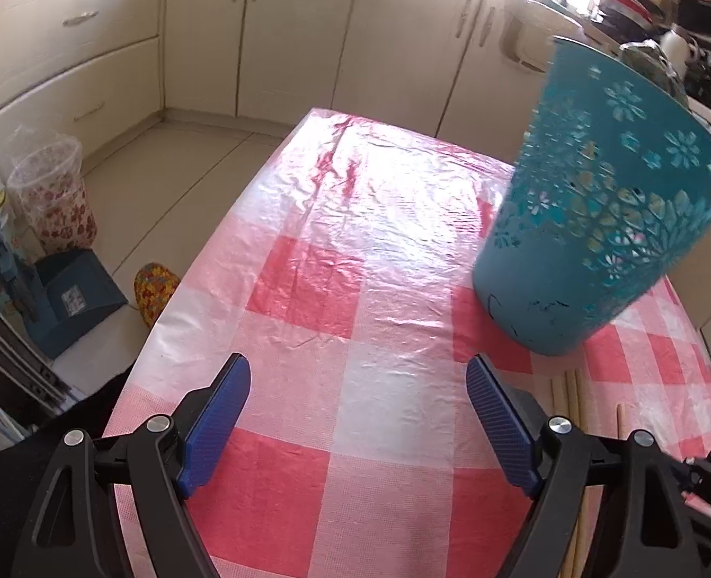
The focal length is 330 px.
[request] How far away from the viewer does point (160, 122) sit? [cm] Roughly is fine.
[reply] The depth is 108cm.
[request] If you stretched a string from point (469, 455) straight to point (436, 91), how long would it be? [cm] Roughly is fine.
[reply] I get 104cm.
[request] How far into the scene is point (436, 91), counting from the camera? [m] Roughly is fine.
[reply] 0.88m from the camera.
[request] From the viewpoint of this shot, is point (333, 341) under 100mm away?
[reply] no
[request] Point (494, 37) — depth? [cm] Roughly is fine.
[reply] Close to 69cm.
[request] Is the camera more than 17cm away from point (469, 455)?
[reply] no
